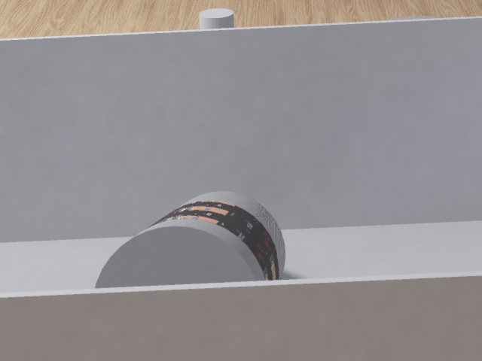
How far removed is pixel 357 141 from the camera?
0.962 metres

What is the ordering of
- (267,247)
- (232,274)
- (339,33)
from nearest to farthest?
(232,274)
(267,247)
(339,33)

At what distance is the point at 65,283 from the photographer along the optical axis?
0.924 meters

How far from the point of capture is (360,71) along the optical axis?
36.95 inches

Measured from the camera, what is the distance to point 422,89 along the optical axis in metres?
0.945

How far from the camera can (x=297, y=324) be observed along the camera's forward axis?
571mm

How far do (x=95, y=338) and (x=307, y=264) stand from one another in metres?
0.382

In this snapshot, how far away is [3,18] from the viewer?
5.225 feet

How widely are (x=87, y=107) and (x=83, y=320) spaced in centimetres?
40.0

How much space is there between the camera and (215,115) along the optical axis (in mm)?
951

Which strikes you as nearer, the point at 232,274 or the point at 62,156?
the point at 232,274

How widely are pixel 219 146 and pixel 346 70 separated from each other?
114 mm

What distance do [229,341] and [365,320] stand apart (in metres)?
0.063

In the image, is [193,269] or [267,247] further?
[267,247]

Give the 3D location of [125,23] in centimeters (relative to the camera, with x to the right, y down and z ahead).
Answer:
(-14.3, -19.5, 154.7)

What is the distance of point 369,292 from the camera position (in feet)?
1.851

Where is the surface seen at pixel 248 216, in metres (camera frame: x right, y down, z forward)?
(0.004, 0.022, 0.766)

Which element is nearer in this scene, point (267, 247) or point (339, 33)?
point (267, 247)

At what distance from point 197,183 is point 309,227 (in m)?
0.096

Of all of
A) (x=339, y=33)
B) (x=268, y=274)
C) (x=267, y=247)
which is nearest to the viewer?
(x=268, y=274)

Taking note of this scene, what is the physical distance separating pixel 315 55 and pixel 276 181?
4.22 inches

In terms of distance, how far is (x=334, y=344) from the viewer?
575mm

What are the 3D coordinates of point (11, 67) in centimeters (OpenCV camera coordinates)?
(-17.2, -8.5, 93.3)
